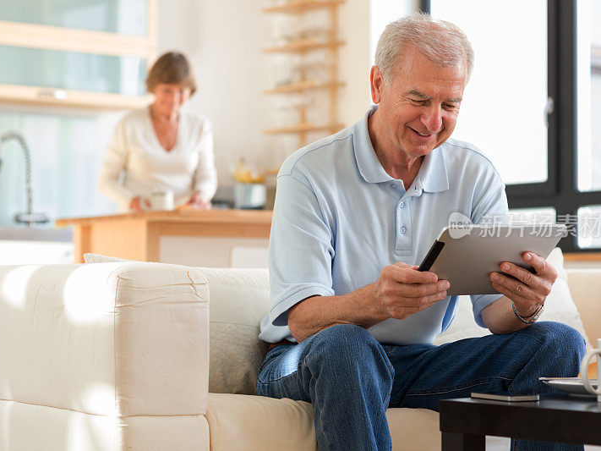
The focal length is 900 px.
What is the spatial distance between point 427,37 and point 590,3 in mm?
2879

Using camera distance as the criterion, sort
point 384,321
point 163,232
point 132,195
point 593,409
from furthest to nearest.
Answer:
point 132,195 → point 163,232 → point 384,321 → point 593,409

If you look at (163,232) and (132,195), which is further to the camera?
(132,195)

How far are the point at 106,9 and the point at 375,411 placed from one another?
4434mm

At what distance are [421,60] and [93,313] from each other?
0.85 metres

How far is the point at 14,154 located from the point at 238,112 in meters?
1.46

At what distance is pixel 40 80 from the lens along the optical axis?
5292mm

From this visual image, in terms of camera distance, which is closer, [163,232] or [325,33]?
[163,232]

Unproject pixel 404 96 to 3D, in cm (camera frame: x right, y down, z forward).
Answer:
(22, -27, 188)

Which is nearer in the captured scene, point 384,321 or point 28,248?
point 384,321

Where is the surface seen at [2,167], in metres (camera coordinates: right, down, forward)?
(-1.86, -0.36, 5.58)

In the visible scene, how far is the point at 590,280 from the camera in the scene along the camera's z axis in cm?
253

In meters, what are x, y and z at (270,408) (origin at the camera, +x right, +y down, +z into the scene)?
(-0.05, 0.34, 1.65)

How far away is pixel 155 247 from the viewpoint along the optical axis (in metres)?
3.48

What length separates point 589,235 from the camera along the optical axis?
4.16 m

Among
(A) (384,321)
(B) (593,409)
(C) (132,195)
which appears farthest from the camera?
(C) (132,195)

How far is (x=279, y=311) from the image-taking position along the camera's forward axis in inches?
69.4

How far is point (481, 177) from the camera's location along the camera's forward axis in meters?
2.03

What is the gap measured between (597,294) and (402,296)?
1.09 m

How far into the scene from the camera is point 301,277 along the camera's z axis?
1766 millimetres

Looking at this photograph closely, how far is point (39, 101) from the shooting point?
17.5ft

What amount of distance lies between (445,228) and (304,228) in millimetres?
407

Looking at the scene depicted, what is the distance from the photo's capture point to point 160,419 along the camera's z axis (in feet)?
4.89
